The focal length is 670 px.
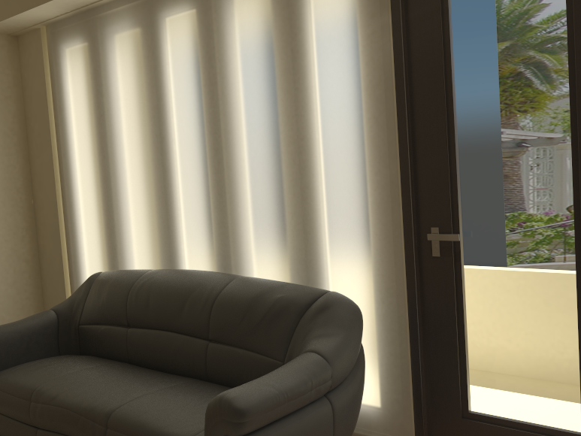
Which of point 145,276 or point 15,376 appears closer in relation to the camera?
point 15,376

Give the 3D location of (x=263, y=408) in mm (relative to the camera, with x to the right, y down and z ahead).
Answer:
(-98, 691, 2419)

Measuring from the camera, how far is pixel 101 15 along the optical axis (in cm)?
436

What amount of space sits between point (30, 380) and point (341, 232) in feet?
5.82

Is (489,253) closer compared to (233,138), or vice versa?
(489,253)

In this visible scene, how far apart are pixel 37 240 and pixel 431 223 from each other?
345cm

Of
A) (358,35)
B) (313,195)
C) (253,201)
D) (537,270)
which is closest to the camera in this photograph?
(537,270)

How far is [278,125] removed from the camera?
3.45 metres

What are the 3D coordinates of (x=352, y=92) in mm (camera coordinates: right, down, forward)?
(290, -589, 3133)

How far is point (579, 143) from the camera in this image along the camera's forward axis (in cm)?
253

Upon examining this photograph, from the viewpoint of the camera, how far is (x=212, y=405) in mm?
2442

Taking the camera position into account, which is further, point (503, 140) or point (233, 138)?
point (233, 138)

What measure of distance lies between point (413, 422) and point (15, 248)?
340 cm

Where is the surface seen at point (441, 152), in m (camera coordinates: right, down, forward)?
(0.66, -0.28, 2.91)

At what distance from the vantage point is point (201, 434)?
2.63 metres

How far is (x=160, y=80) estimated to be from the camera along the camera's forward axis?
4.03 meters

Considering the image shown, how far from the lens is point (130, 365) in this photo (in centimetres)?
362

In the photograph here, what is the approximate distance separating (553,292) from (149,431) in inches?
68.3

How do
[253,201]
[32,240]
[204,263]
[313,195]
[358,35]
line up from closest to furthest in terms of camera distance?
[358,35], [313,195], [253,201], [204,263], [32,240]

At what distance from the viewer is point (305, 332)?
298 centimetres

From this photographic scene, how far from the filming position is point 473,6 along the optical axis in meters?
2.78

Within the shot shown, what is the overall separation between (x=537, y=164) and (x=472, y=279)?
575 mm

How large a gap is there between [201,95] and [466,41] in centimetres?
160
